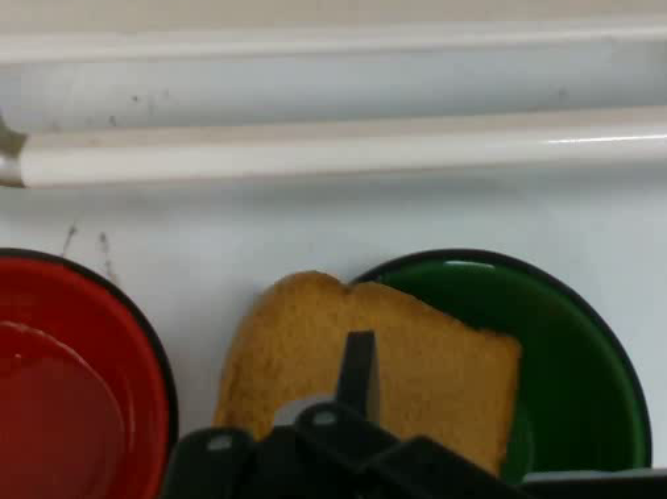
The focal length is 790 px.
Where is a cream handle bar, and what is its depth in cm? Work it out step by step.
Location: (110, 157)
Edges: (420, 119), (422, 169)
Apparent size = sqrt((422 - 420)^2 + (169 - 119)^2) = 50 px
Real size ≈ 1.7 cm
Depth = focal length * real size / apparent size = 790 * 1.7 / 50 = 26.9 cm
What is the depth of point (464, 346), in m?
0.34
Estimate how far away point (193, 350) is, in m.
0.39
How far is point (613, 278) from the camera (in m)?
0.41
